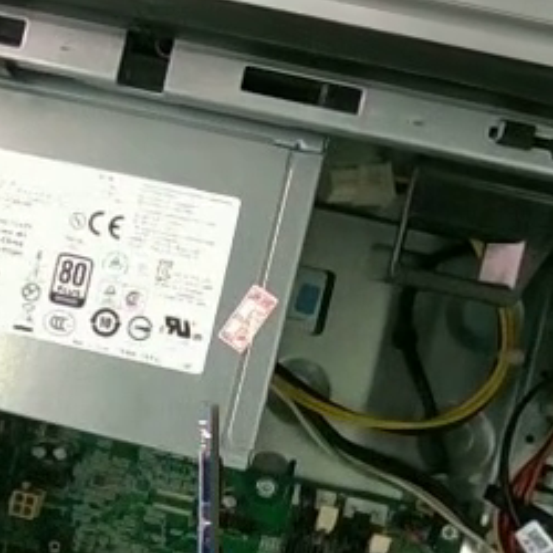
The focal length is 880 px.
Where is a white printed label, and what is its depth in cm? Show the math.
Position in the image: (45, 251)
Opposite edges: (44, 339), (82, 166)
Span in pixels = sqrt((82 - 44)^2 + (339 - 166)^2) = 177 px
Real span: about 4.2 cm
Distance = focal length * real span / span in pixels = 880 * 4.2 / 177 = 20.9 cm
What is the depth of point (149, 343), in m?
0.207
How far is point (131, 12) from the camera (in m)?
0.193
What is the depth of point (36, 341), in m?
0.210
